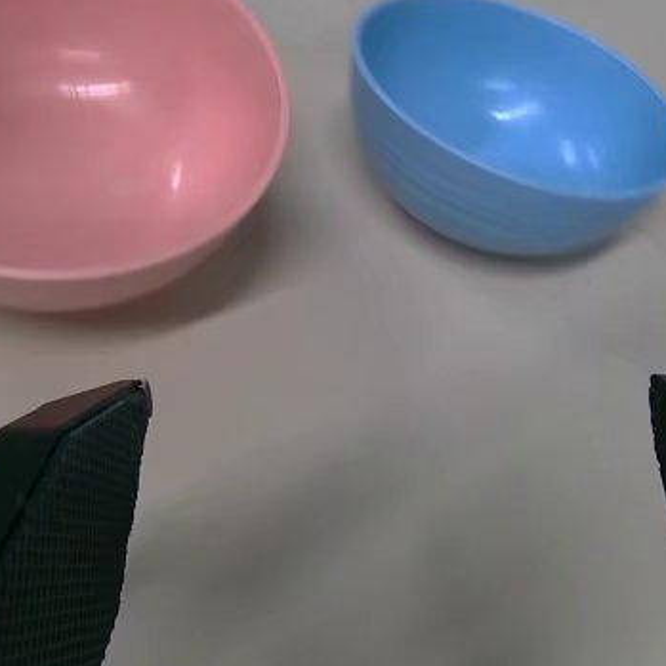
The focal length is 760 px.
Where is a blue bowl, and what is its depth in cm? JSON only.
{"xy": [510, 130], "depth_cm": 33.7}
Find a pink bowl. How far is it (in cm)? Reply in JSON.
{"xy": [73, 128], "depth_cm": 27.6}
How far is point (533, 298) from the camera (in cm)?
29.5
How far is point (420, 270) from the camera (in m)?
0.29
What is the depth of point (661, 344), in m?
0.30
